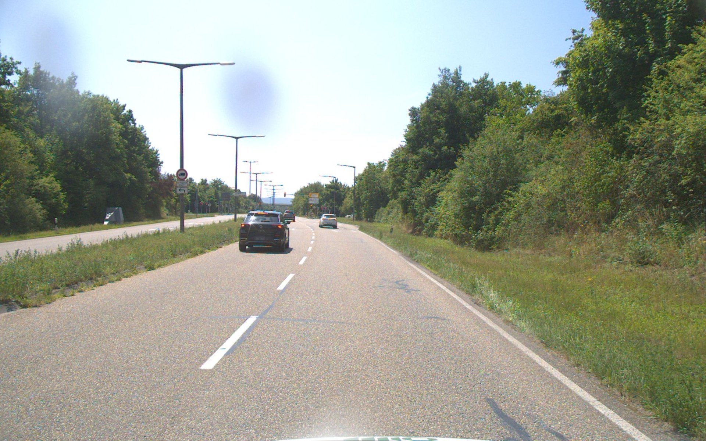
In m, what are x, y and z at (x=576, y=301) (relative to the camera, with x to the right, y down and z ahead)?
(3.82, 1.42, 10.40)

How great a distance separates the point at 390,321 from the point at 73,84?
178ft

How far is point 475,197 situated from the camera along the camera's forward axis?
94.8ft

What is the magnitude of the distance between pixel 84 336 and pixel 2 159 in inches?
1499

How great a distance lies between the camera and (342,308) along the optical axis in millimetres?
9845

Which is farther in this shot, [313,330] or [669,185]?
[669,185]

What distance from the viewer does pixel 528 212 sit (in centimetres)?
2461

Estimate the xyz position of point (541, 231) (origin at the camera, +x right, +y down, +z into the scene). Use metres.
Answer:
(7.24, 0.56, 23.51)

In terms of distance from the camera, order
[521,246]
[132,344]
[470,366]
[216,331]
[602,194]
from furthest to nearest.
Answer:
[521,246], [602,194], [216,331], [132,344], [470,366]

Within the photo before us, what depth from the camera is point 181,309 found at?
9521 millimetres

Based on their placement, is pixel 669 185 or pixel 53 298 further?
pixel 669 185

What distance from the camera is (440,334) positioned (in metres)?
7.92

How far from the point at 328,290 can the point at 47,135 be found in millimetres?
50537

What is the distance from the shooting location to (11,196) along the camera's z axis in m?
40.2

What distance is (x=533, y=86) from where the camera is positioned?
42380 millimetres

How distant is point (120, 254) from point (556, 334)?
13.2 m

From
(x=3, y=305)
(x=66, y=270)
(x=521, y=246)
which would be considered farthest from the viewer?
(x=521, y=246)

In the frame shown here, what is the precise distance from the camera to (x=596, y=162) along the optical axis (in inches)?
812

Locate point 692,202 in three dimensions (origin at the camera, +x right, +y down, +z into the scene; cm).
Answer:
(985, -42, 1754)

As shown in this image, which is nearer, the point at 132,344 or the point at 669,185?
the point at 132,344

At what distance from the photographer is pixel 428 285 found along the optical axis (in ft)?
44.2

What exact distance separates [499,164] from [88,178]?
127 feet

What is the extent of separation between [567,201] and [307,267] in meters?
11.4
